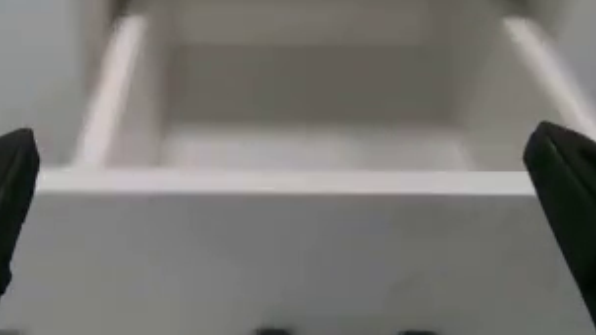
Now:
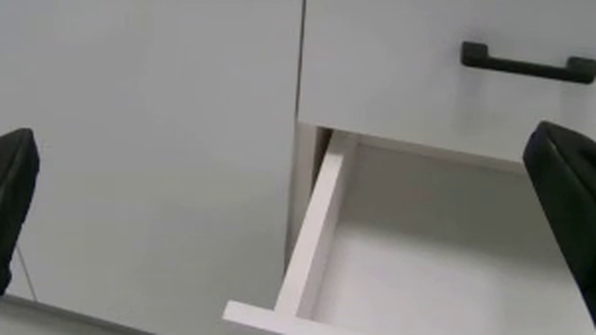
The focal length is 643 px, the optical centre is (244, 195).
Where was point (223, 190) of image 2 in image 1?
[5, 99]
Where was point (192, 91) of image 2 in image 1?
out of view
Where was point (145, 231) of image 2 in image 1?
out of view
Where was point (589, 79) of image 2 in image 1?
out of view
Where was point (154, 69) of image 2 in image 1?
out of view
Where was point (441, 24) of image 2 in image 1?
out of view
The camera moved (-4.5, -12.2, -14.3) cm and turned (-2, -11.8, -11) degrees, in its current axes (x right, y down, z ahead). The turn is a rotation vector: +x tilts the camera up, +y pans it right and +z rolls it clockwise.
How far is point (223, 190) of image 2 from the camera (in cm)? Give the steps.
Same point in image 1: (5, 99)
Lens distortion: small
With the camera's turn undone = (5, 99) rotated by (2, 11.8, 11) degrees = (168, 52)
Parallax in y = 52 - 190 = -138 px
Pixels from centre = 52 - 195 = -143 px
Depth = (focal length * move down - pixels from centre * move ahead) / parallax = (643 * (-12.2) - (-143) * (-14.3)) / (-138) = (-7844.6 - 2044.9) / (-138) = -9889.5 / (-138) = 71.7 cm
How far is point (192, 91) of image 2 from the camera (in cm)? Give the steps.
Same point in image 1: out of view, so can't triangulate
Depth ≈ 63.5 cm
